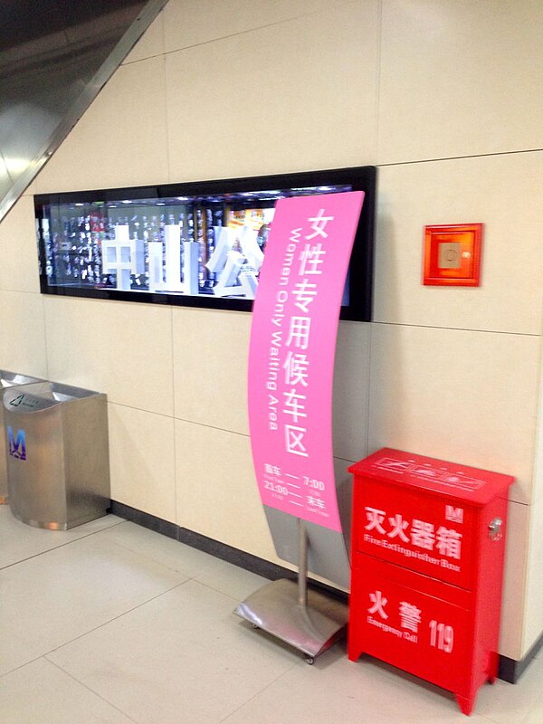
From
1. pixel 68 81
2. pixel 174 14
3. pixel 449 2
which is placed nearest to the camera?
pixel 449 2

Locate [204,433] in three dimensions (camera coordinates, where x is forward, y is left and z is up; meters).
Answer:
(3.04, 0.31, -0.34)

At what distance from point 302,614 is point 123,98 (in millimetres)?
2514

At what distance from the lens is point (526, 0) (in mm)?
1901

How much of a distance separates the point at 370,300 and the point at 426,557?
92 centimetres

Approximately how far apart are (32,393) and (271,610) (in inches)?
77.4

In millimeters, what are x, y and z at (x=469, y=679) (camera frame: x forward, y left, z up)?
(2031, -625, -1002)

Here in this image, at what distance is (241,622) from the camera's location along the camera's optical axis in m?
2.57

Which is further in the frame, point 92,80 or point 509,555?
point 92,80

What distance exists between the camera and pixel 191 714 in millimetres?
2055

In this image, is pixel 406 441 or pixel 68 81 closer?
pixel 406 441

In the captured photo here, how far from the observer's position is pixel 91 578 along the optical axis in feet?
9.53

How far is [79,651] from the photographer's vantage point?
238cm

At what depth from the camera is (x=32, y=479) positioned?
3.39 meters

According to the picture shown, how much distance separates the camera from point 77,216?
346cm

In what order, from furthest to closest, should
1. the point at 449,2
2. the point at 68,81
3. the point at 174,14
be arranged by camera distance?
the point at 68,81 → the point at 174,14 → the point at 449,2

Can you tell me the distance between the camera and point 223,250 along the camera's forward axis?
9.17 ft

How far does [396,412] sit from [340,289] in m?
0.56

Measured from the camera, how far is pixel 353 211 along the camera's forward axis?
2129mm

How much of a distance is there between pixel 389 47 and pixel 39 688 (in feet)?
8.16

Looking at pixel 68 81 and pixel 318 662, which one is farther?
pixel 68 81

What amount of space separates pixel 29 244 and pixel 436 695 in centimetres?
314

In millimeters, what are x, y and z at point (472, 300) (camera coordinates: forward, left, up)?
(2133, -668, 203)
